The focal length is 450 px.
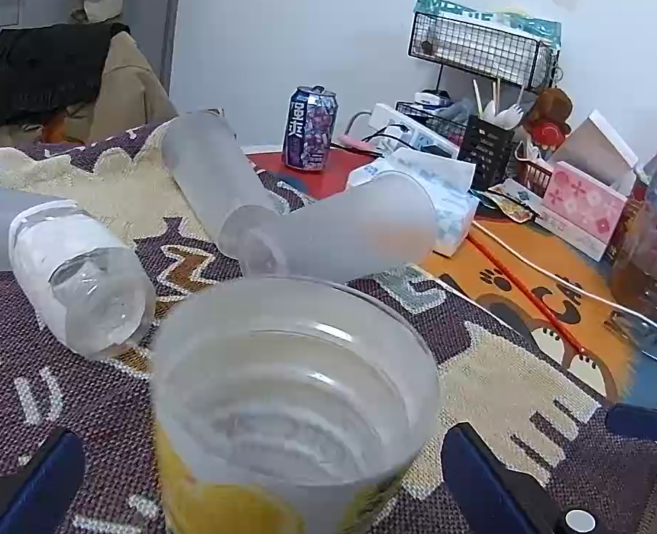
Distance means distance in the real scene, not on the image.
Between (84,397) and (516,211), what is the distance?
67.5 centimetres

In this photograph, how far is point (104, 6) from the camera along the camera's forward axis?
1246mm

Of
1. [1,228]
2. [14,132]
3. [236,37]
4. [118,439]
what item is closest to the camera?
[118,439]

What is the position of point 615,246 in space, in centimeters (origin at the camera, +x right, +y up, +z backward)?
(47.2, 4.2, -62.1)

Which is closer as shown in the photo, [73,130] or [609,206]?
[609,206]

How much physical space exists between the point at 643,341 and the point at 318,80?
3.476ft

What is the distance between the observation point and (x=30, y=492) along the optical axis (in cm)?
6.8

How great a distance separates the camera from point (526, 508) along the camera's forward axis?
75 millimetres

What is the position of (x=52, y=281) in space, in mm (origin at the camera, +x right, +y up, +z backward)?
(-148, -5, -208)

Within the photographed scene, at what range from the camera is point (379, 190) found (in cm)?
36.7

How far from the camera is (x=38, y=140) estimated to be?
0.79 metres

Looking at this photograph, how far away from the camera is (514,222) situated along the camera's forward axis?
2.172 feet

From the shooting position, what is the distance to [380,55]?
3.434 ft

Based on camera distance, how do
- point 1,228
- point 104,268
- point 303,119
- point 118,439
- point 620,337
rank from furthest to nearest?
point 303,119, point 620,337, point 1,228, point 104,268, point 118,439

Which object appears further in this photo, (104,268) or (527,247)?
(527,247)

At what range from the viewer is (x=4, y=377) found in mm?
202

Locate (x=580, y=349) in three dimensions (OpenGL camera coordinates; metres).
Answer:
(0.253, -0.075, -0.388)

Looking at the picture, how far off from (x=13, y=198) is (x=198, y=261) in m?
0.16

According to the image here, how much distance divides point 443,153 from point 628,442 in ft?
1.93

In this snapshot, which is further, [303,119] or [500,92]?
[500,92]

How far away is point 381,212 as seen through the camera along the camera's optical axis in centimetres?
35.9

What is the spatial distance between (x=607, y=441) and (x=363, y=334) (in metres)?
0.29

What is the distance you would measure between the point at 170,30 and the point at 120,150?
1.49 meters
